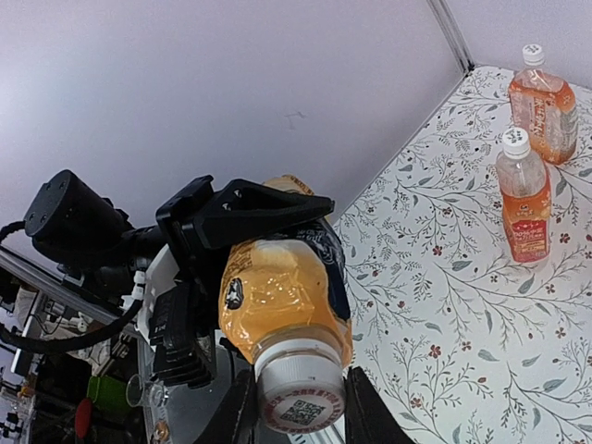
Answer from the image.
the spot at pixel <152, 69>-the spot at pixel <343, 53> closer to camera: the spot at pixel <152, 69>
the spot at pixel <400, 130>-the spot at pixel <314, 326> closer to camera: the spot at pixel <314, 326>
the spot at pixel <163, 360>-the spot at pixel <221, 220> closer to camera: the spot at pixel <163, 360>
the spot at pixel <222, 78> range from camera: 19.8 in
the spot at pixel <152, 69> → the spot at pixel <222, 78> length: 4.9 in
